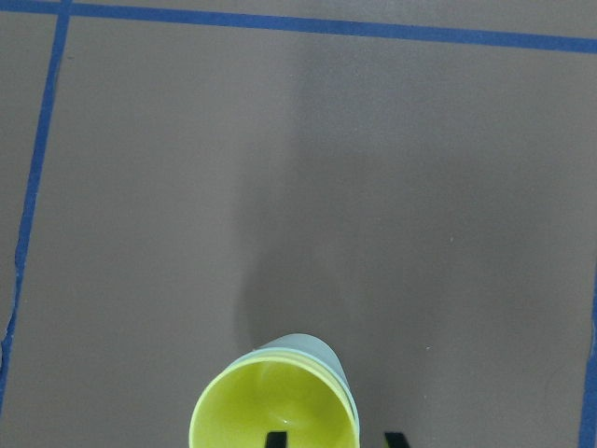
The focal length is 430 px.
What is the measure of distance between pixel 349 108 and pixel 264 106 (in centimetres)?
6.1

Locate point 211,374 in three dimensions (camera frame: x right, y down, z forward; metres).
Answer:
(-0.061, 0.107, 0.303)

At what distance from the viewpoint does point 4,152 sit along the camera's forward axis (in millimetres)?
330

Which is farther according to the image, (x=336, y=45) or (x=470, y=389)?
(x=336, y=45)

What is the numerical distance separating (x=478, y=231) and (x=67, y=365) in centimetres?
30.7

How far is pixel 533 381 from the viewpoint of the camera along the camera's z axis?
28.0 cm

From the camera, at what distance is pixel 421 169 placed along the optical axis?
0.296 m

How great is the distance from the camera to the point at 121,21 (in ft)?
1.071

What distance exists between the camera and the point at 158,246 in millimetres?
312

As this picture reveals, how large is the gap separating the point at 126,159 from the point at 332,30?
178mm

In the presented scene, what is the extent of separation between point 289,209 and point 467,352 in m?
0.153

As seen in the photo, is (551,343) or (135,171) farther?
(135,171)

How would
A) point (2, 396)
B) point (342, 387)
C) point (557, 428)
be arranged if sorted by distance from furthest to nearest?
point (2, 396) → point (557, 428) → point (342, 387)

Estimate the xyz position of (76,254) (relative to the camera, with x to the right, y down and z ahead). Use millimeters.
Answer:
(-164, 24, 318)

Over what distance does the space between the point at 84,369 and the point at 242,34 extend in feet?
0.887

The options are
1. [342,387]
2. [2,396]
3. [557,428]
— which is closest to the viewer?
[342,387]

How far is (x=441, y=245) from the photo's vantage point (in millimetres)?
292

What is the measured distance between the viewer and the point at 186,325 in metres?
0.307

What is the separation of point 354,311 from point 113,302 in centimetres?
17.4

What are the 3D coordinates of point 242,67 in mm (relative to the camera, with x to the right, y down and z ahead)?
(-41, -113, 314)

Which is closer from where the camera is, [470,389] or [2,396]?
[470,389]

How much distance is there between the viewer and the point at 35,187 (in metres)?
0.325

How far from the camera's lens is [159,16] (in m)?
0.324
